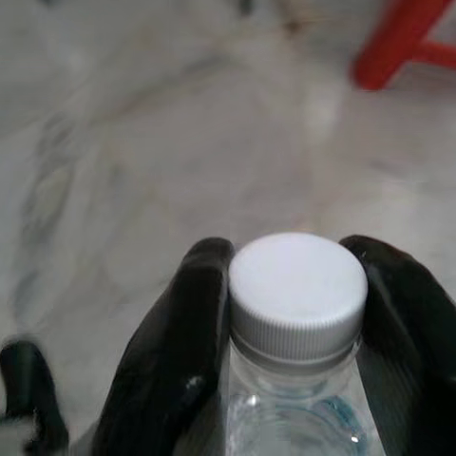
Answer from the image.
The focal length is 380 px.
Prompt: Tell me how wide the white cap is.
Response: 2.5cm

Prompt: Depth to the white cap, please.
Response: 7.4cm

